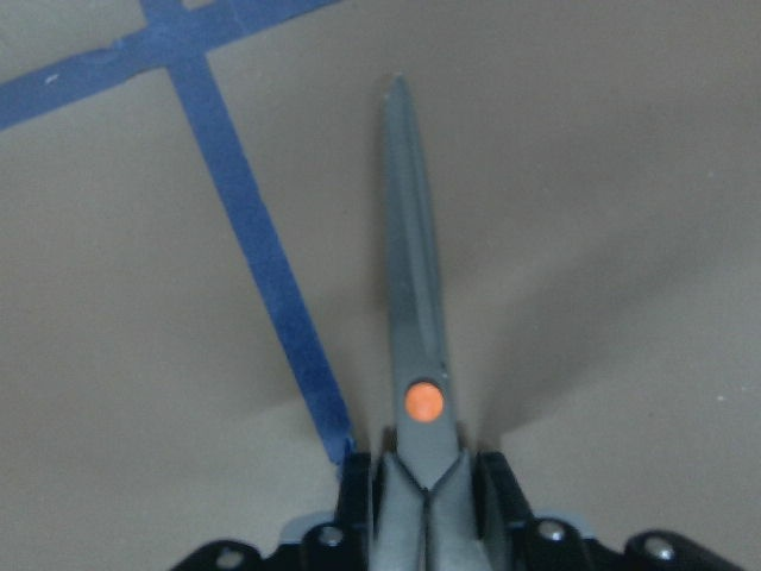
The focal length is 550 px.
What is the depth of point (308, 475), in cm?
15.4
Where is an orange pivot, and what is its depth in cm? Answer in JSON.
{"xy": [423, 399], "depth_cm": 14.6}
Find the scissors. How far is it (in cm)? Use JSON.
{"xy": [440, 506], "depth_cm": 14.3}
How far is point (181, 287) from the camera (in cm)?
14.5
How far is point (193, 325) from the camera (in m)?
0.15
